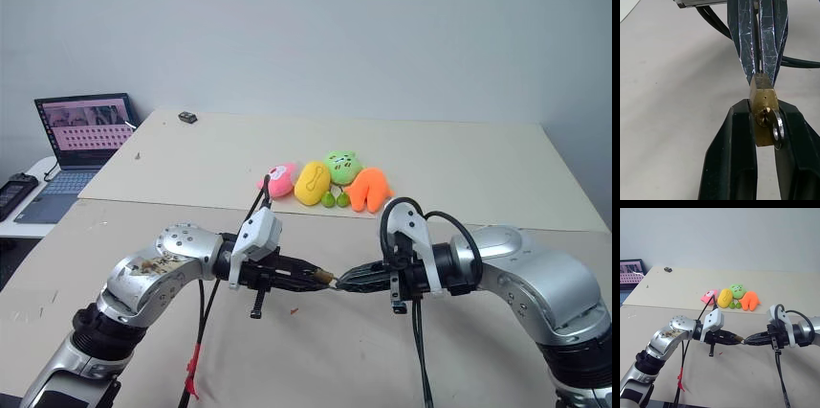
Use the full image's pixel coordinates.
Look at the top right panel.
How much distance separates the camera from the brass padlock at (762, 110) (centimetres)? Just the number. 8.3
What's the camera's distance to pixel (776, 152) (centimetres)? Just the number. 7.9
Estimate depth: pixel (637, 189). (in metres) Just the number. 0.193
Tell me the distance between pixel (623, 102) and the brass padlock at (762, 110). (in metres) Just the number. 0.219
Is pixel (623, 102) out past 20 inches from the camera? No
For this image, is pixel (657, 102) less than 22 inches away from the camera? Yes
